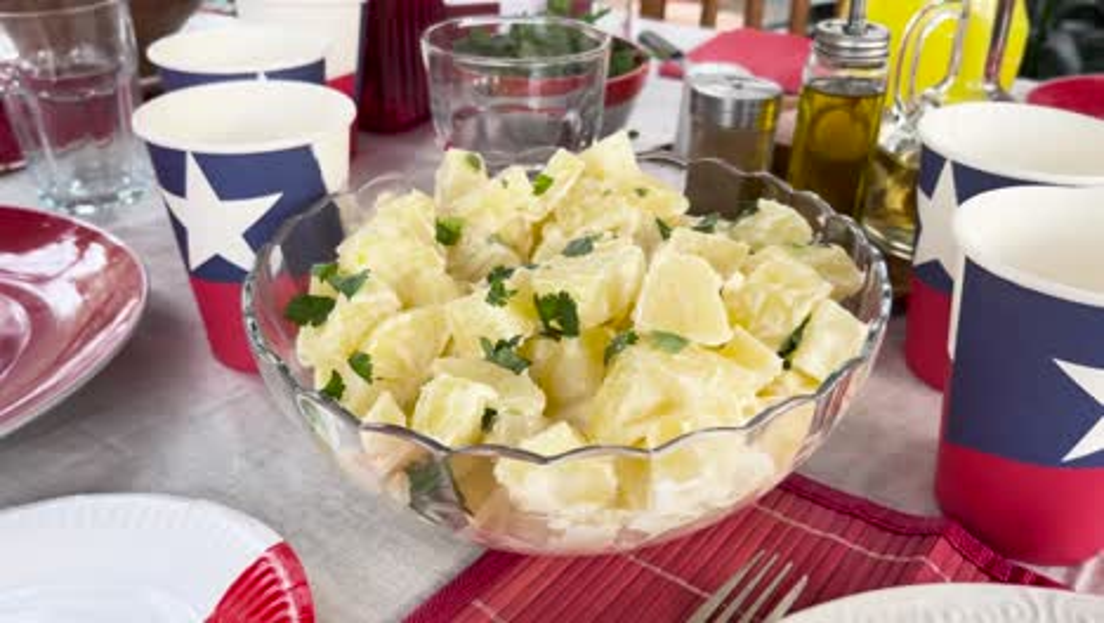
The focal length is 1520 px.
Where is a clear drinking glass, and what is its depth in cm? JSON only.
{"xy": [515, 86], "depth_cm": 76.0}
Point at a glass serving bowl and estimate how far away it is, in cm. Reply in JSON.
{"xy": [581, 475], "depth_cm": 49.4}
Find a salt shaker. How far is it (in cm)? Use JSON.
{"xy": [730, 119], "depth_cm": 70.5}
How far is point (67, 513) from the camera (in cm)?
54.8
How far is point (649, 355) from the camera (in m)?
0.520
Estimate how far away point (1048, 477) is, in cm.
53.5
